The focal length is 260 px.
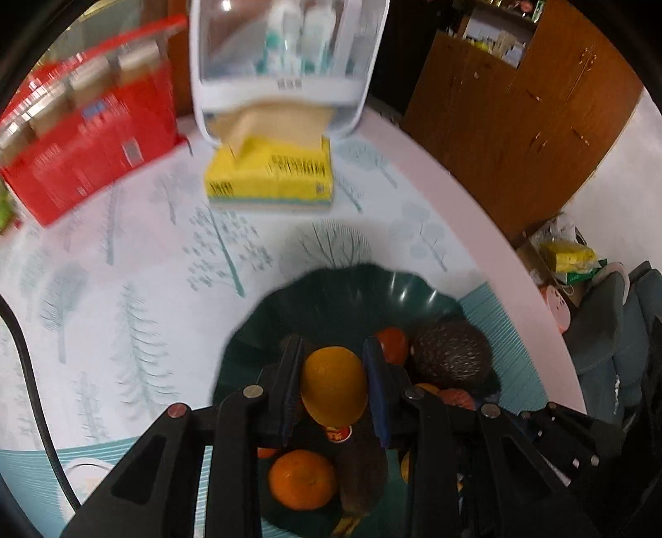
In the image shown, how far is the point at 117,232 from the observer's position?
22.0 cm

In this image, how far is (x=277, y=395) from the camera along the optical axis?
0.263 ft

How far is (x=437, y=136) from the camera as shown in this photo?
150.3cm

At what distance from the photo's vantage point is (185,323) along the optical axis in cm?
19.2

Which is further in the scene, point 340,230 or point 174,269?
point 340,230

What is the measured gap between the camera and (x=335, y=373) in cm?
9.8

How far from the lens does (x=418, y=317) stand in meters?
0.220

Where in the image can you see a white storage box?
[286, 62]

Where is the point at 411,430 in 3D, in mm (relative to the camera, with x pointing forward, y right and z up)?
(66, 25, -46)

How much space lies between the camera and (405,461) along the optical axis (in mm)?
144

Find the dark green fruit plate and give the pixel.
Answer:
(331, 294)

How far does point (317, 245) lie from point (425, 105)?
187.9 centimetres

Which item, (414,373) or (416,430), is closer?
(416,430)

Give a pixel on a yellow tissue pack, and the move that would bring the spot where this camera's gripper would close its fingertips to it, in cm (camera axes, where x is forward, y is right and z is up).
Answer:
(271, 174), offset (9.6, -5.6, 13.7)

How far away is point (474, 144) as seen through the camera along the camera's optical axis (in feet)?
4.195

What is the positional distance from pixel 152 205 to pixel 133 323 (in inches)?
5.98

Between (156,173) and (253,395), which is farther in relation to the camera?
(156,173)

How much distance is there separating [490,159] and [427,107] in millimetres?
628

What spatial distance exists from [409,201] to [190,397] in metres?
0.331

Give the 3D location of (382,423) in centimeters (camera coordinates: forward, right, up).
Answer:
(7.2, 1.7, -4.6)
